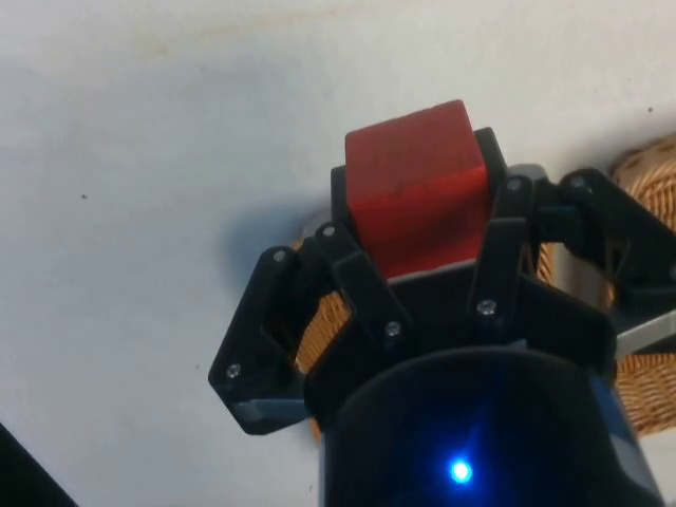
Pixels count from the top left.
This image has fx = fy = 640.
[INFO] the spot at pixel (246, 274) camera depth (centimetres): 49.2
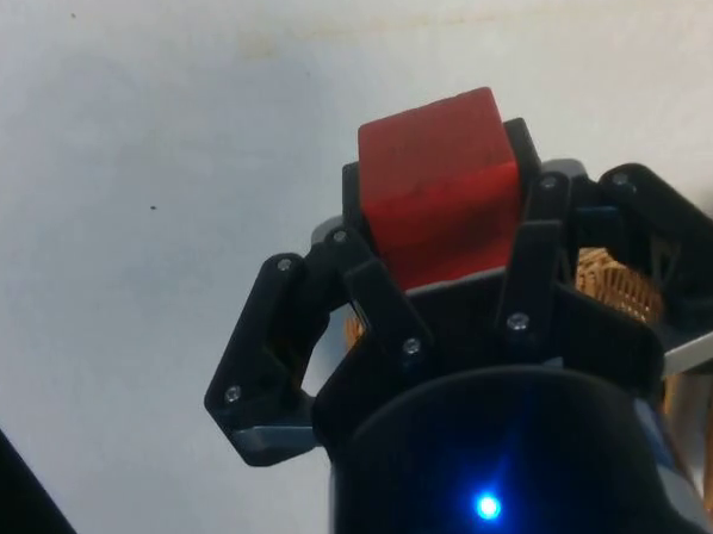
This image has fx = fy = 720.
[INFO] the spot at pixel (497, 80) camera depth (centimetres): 39.4
